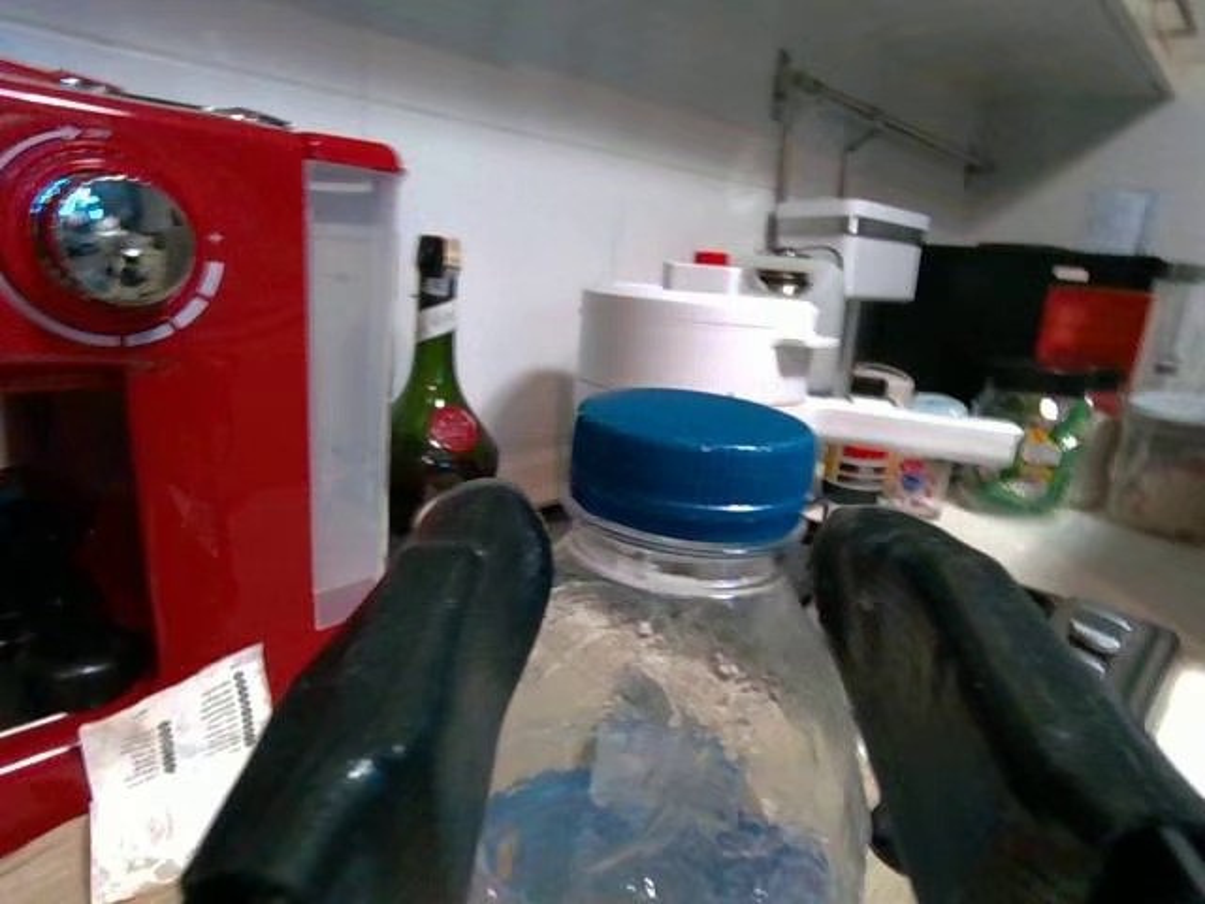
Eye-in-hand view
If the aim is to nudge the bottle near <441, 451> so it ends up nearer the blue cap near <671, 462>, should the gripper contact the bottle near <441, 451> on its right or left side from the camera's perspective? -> left
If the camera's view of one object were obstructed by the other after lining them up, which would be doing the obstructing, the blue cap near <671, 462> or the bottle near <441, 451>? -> the blue cap
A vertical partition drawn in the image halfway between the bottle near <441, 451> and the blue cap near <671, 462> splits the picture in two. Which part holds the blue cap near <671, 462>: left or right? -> right
